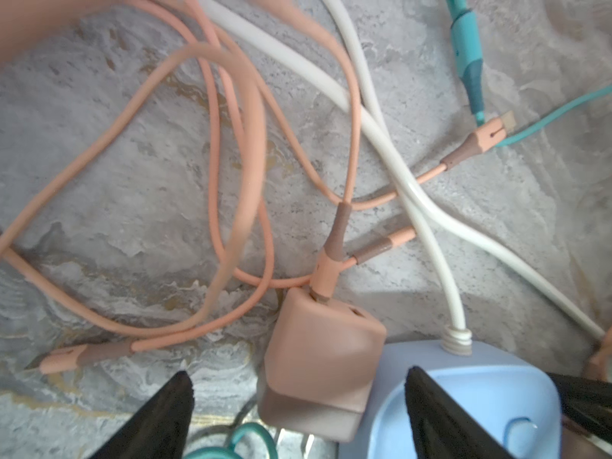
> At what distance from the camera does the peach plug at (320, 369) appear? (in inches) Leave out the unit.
3.8
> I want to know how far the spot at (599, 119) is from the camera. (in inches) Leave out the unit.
6.3
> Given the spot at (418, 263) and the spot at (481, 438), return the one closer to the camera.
spot at (481, 438)
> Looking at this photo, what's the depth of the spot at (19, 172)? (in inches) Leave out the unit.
3.7
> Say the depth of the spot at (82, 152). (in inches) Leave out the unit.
3.9
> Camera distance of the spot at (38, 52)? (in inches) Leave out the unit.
3.7
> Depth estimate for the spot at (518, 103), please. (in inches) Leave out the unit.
5.8
